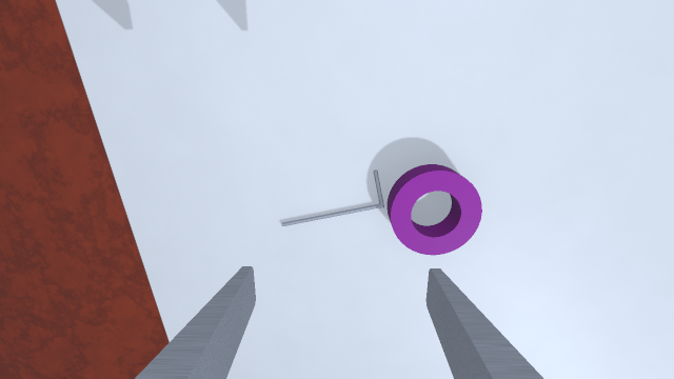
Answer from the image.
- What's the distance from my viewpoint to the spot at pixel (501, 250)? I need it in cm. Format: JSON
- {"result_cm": 22.7}
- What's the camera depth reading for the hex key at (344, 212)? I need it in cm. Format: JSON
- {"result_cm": 22.0}
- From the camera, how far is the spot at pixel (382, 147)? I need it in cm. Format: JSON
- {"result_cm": 20.8}
